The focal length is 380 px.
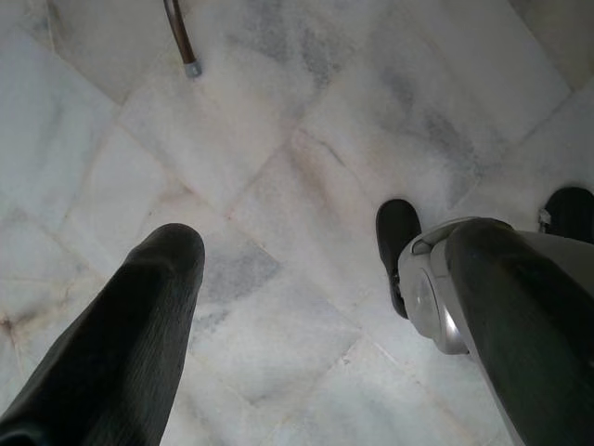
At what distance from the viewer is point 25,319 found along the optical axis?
2.341ft

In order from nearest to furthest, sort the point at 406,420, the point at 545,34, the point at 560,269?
the point at 560,269, the point at 545,34, the point at 406,420

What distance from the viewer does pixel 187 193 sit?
0.640 meters

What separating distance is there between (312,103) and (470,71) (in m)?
0.243

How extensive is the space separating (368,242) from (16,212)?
64.2 centimetres

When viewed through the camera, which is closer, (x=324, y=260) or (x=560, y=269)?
(x=560, y=269)

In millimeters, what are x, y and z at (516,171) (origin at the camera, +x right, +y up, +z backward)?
(331, 77, -574)

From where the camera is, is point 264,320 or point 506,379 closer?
point 506,379

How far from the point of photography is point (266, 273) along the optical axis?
63.5 centimetres

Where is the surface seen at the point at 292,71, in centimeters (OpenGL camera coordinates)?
(-1.1, 24.1, -60.3)

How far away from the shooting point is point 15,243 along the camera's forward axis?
703 millimetres

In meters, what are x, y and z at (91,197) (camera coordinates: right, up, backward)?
(-0.370, 0.043, -0.668)

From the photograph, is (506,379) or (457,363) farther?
(457,363)

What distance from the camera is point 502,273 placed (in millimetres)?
76

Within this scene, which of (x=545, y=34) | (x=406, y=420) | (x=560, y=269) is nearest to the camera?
(x=560, y=269)

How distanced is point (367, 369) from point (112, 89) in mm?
639

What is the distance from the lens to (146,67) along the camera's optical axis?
24.81 inches

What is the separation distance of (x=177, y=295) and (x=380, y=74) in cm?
58.3

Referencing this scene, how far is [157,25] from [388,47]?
385mm

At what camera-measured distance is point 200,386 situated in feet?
2.192

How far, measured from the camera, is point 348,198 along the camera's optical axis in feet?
1.993

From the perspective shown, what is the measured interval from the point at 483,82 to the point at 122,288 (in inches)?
24.73

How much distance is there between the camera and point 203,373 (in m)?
0.666
